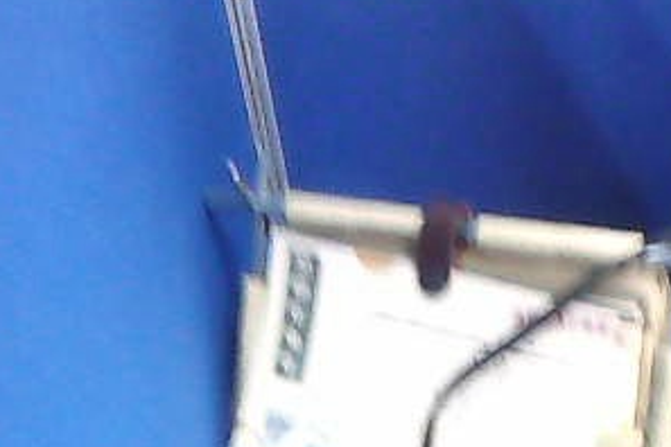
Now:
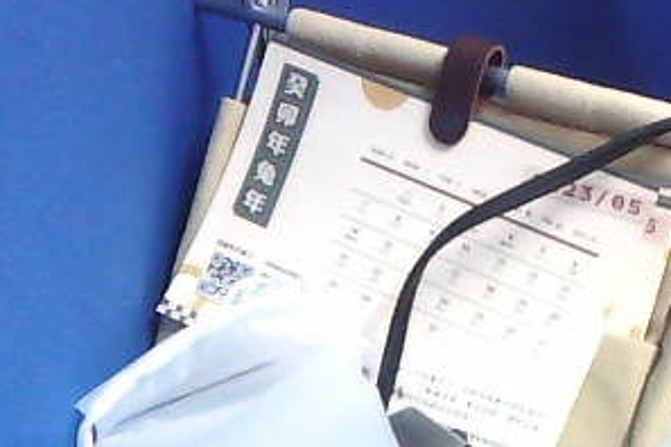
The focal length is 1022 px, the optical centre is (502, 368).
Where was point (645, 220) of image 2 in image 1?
[614, 334]
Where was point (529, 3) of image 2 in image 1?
[489, 96]
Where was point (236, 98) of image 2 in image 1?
[255, 274]
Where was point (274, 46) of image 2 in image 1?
[278, 229]
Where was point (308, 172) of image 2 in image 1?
[327, 335]
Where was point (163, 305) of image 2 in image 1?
out of view
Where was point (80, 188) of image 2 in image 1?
[151, 421]
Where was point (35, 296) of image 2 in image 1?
out of view
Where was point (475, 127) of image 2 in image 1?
[457, 276]
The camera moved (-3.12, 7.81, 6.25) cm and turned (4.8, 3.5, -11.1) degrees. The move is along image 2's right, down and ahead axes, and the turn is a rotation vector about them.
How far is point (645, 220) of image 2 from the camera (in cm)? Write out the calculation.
Match in image 1: (614, 334)
Lens distortion: small
Without the rotation = (614, 334) rotated by (-4.8, -3.5, 11.1) degrees = (548, 435)
Disparity in y = 435 − 220 = 215 px
Pixels from centre = 435 − 368 = 67 px
Depth = (focal length × move down − pixels from centre × move ahead) ÷ disparity = (1022 × 7.81 − 67 × 6.25) ÷ 215 = (7981.82 − 418.75) ÷ 215 = 7563.07 ÷ 215 = 35.2 cm
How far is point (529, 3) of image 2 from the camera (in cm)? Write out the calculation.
Match in image 1: (489, 96)
Lens distortion: small
Without the rotation = (489, 96) rotated by (-4.8, -3.5, 11.1) degrees = (471, 182)
Disparity in y = 182 − 3 = 179 px
Pixels from centre = 182 − 368 = -186 px
Depth = (focal length × move down − pixels from centre × move ahead) ÷ disparity = (1022 × 7.81 − (-186) × 6.25) ÷ 179 = (7981.82 − (-1162.5)) ÷ 179 = 9144.32 ÷ 179 = 51.1 cm
